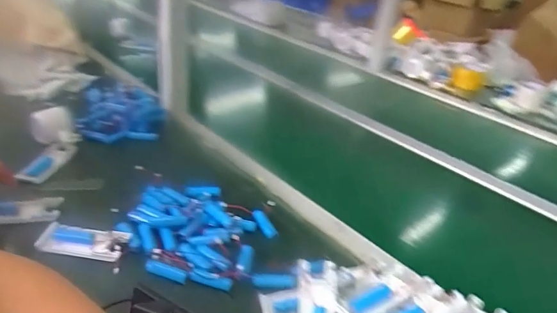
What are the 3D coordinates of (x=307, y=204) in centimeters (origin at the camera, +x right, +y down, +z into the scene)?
(4.6, 7.5, 63.4)

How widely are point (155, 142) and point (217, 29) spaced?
1.285 meters

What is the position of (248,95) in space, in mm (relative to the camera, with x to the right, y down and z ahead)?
(-141, -289, 1910)

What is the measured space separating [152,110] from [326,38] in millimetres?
843

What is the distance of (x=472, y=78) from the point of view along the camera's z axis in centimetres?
118.5

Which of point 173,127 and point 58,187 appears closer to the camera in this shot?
point 58,187

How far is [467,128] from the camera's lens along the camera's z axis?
99.2cm

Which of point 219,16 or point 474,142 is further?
point 219,16

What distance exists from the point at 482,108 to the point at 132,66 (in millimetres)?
938

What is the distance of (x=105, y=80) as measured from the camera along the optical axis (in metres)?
0.905

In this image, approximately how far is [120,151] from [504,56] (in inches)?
41.77

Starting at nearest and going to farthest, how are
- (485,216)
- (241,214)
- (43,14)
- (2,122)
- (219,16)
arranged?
(241,214) → (485,216) → (2,122) → (43,14) → (219,16)

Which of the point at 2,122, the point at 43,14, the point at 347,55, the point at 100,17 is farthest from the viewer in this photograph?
the point at 347,55

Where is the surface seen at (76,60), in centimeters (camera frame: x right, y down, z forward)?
(-49.9, -23.8, 99.8)

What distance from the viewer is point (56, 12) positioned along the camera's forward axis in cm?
101.1

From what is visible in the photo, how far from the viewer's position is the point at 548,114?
1.039 metres

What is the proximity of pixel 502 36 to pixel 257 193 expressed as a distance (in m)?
0.936

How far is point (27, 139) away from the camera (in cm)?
84.6

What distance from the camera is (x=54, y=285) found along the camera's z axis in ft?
0.992

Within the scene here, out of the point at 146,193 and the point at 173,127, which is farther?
the point at 173,127

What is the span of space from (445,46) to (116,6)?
1.285 meters

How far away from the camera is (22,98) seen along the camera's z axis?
0.827 metres

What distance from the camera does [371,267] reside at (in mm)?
501
